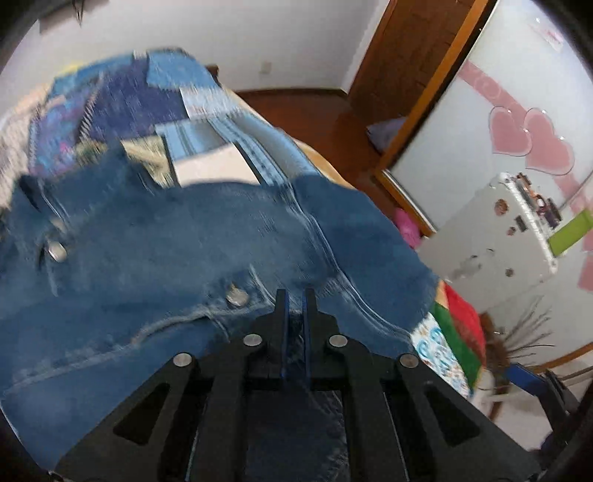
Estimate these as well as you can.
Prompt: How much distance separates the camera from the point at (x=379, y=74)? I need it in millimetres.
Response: Relative to the camera, the point at (x=379, y=74) sits at a depth of 1410 mm.

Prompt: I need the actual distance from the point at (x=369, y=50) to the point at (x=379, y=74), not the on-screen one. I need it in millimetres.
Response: The point at (x=369, y=50) and the point at (x=379, y=74) sit about 260 mm from each other.

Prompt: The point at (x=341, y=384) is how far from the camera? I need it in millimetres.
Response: The point at (x=341, y=384) has a depth from the camera of 67 mm.

